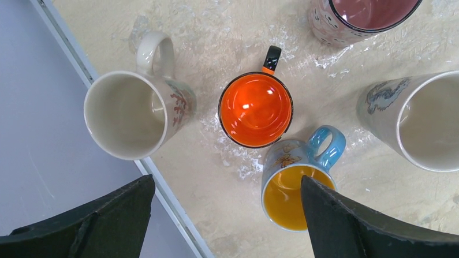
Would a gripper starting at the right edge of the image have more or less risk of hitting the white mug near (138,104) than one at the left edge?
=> less
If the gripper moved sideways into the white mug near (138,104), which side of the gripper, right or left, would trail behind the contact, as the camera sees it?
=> right
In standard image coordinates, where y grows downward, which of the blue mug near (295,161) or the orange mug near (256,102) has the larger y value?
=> the blue mug
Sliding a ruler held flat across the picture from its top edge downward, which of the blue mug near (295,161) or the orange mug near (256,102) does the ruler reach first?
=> the orange mug
